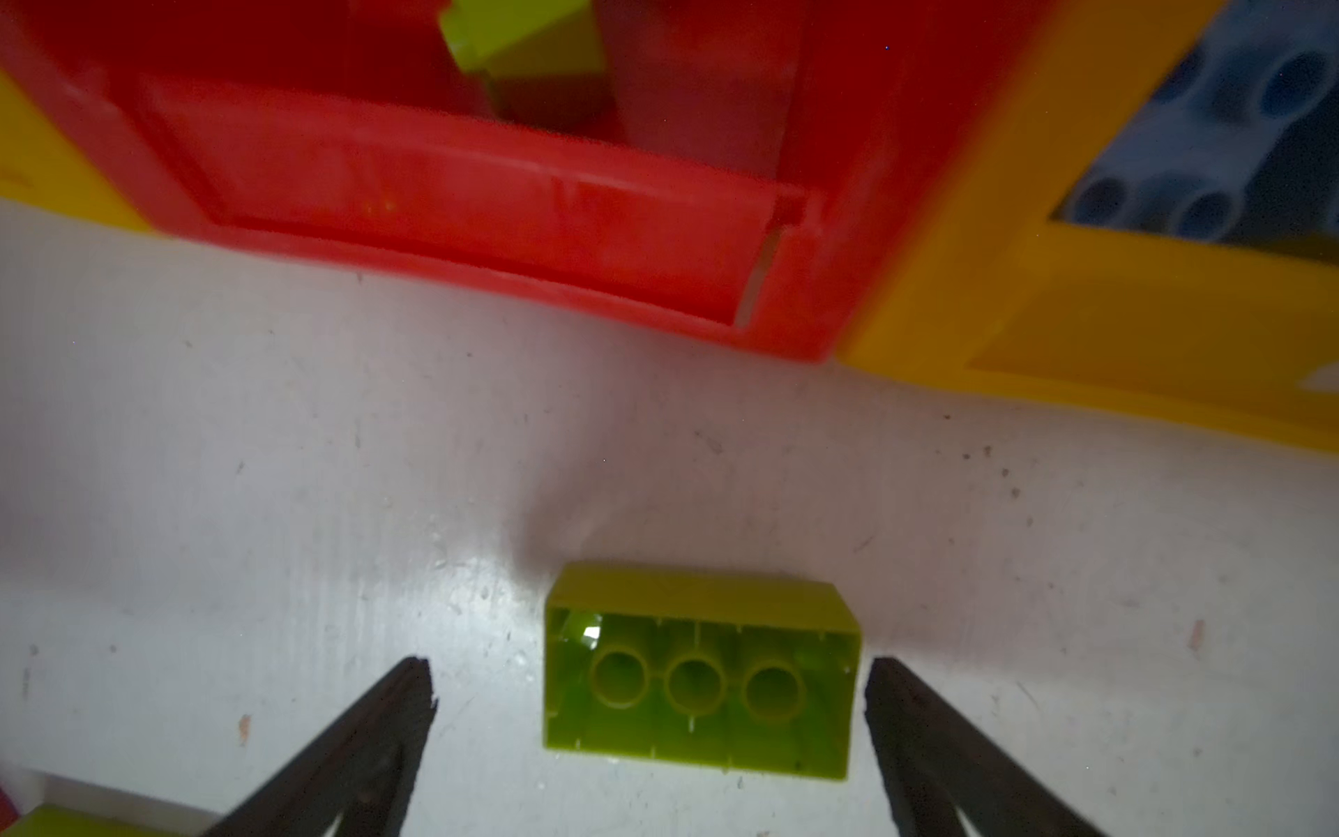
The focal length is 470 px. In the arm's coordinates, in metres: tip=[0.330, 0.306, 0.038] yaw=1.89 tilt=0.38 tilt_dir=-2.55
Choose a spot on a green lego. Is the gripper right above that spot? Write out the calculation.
Green lego: at (694, 667)
Going straight down, the gripper lands at: (643, 667)
Error right in the picture ≈ 0.011 m
Error up in the picture ≈ -0.002 m
Picture right, in the arm's axes = (cos(yaw), sin(yaw)) = (cos(1.89), sin(1.89)) = (-0.314, 0.949)
Picture up, in the arm's axes = (-sin(yaw), cos(yaw)) = (-0.949, -0.314)
Move = error right × picture right + error up × picture up = 0.011 × (-0.314, 0.949) + (-0.002) × (-0.949, -0.314) = (-0.002, 0.011) m
New position = tip + move = (0.330, 0.306) + (-0.002, 0.011) = (0.328, 0.317) m
Length of the move = √((-0.002)² + 0.011²) = 0.011 m
Lined up (within 0.02 m)? 0.011 < 0.02, so yes
